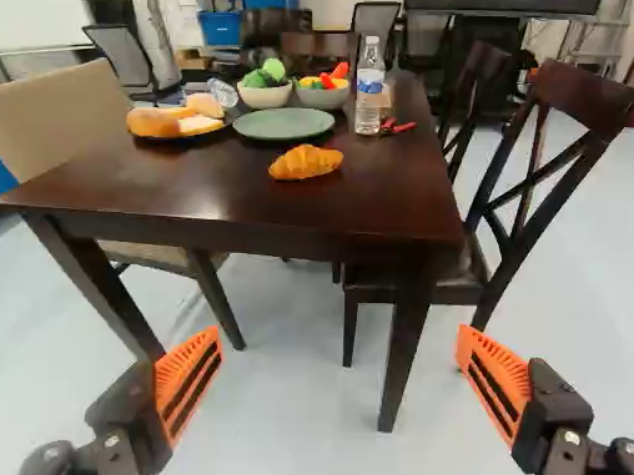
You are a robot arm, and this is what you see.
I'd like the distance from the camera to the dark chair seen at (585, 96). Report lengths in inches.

20.6 inches

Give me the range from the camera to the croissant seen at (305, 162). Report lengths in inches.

21.5 inches

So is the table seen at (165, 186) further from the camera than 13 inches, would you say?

yes

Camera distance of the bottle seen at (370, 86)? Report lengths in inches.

27.1 inches

